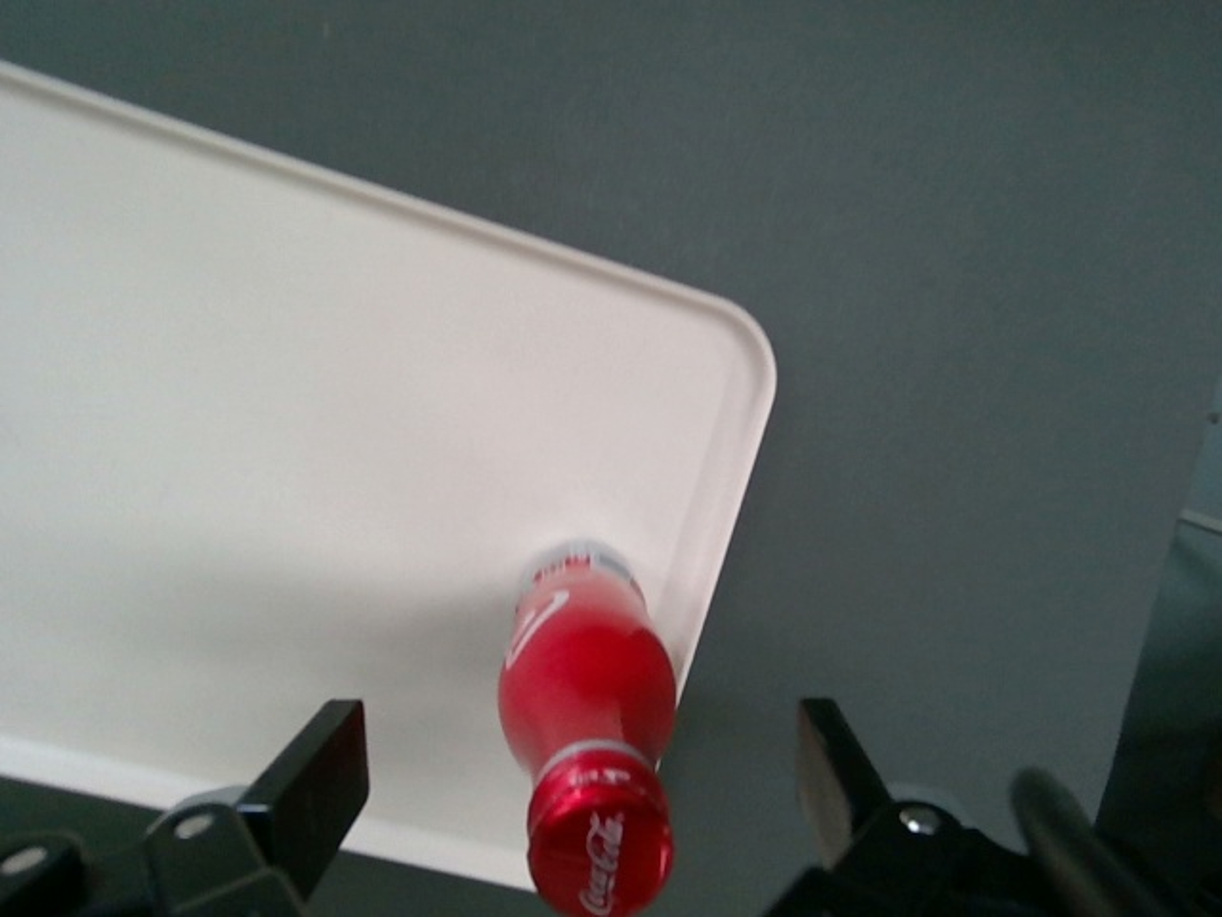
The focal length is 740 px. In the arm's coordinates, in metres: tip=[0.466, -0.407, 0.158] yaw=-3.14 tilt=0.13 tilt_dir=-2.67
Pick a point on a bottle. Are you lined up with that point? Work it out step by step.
Bottle: at (587, 677)
Spot straight below the gripper: (563, 620)
Gap right in the picture ~ 0.006 m
Gap up in the picture ~ -0.009 m
Picture right, in the arm's axes = (cos(yaw), sin(yaw)) = (cos(-3.14), sin(-3.14)) = (-1.000, -0.002)
Picture up, in the arm's axes = (-sin(yaw), cos(yaw)) = (0.002, -1.000)
Move = gap right * picture right + gap up * picture up = 0.006 * (-1.000, -0.002) + (-0.009) * (0.002, -1.000) = (-0.006, 0.009) m
Goal = tip + move = (0.466, -0.407) + (-0.006, 0.009) = (0.460, -0.398) m
Length of the move = sqrt((-0.006)**2 + 0.009**2) = 0.011 m
Lined up (within 0.02 m)? 0.011 < 0.02, so yes
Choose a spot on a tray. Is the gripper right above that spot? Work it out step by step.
Tray: at (312, 400)
Spot straight below the gripper: (563, 620)
Gap right in the picture ~ -0.096 m
Gap up in the picture ~ 0.069 m
Picture right, in the arm's axes = (cos(yaw), sin(yaw)) = (cos(-3.14), sin(-3.14)) = (-1.000, -0.002)
Picture up, in the arm's axes = (-sin(yaw), cos(yaw)) = (0.002, -1.000)
Move = gap right * picture right + gap up * picture up = -0.096 * (-1.000, -0.002) + 0.069 * (0.002, -1.000) = (0.096, -0.069) m
Goal = tip + move = (0.466, -0.407) + (0.096, -0.069) = (0.562, -0.476) m
Length of the move = sqrt(0.096**2 + (-0.069)**2) = 0.118 m
Lined up (within 0.02 m)? 0.118 >= 0.02, so no
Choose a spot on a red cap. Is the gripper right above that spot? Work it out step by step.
Red cap: at (600, 820)
Spot straight below the gripper: (563, 620)
Gap right in the picture ~ 0.005 m
Gap up in the picture ~ -0.021 m
Picture right, in the arm's axes = (cos(yaw), sin(yaw)) = (cos(-3.14), sin(-3.14)) = (-1.000, -0.002)
Picture up, in the arm's axes = (-sin(yaw), cos(yaw)) = (0.002, -1.000)
Move = gap right * picture right + gap up * picture up = 0.005 * (-1.000, -0.002) + (-0.021) * (0.002, -1.000) = (-0.005, 0.021) m
Goal = tip + move = (0.466, -0.407) + (-0.005, 0.021) = (0.461, -0.386) m
Length of the move = sqrt((-0.005)**2 + 0.021**2) = 0.022 m
Lined up (within 0.02 m)? 0.022 >= 0.02, so no
